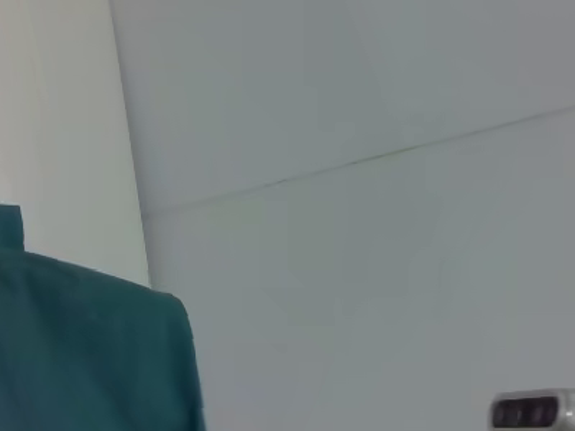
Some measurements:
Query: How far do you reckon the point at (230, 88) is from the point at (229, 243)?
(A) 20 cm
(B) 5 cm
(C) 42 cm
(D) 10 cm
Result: A
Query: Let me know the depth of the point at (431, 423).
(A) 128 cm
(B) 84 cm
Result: B
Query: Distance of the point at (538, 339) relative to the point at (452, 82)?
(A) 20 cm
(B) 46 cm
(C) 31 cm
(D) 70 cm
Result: C
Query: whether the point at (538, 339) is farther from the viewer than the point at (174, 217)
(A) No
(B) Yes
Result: A
